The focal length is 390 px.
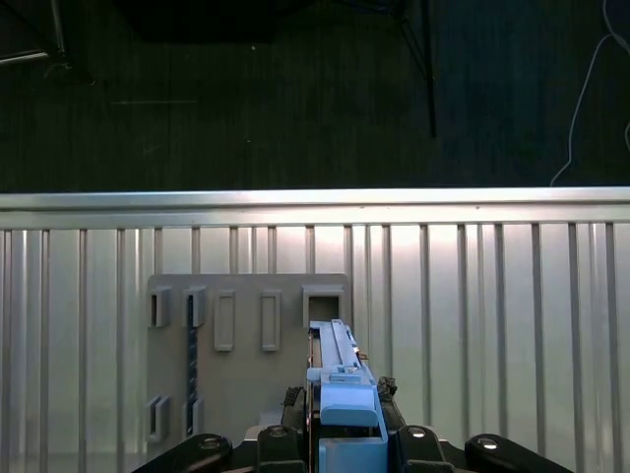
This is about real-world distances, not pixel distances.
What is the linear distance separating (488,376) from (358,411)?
0.34 m

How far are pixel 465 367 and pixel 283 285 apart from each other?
208mm

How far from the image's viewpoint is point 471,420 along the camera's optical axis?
40.3 centimetres

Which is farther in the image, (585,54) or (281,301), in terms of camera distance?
(585,54)

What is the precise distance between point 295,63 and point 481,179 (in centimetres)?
69.5

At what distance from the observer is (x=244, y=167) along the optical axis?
3.991ft

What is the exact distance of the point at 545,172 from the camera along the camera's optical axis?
124.1cm

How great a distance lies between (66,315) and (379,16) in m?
1.25

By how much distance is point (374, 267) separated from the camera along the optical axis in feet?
1.33

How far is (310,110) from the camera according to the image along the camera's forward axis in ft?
4.02

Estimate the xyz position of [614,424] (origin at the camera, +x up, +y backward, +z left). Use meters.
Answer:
(-0.189, -0.402, -0.313)

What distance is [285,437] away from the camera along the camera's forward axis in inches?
4.34

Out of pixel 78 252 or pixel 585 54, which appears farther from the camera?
pixel 585 54

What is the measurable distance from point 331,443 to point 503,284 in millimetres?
348

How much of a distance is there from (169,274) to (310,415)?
0.995 ft

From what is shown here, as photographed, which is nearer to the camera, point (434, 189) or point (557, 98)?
point (434, 189)

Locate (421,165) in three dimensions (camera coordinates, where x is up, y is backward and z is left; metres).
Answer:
(0.242, -1.228, -0.340)

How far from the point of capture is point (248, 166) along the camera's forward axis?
3.992 feet

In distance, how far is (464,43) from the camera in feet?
4.10

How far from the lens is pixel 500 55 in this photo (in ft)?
4.11

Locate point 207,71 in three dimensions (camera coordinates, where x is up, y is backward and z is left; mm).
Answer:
(537, -1224, 336)
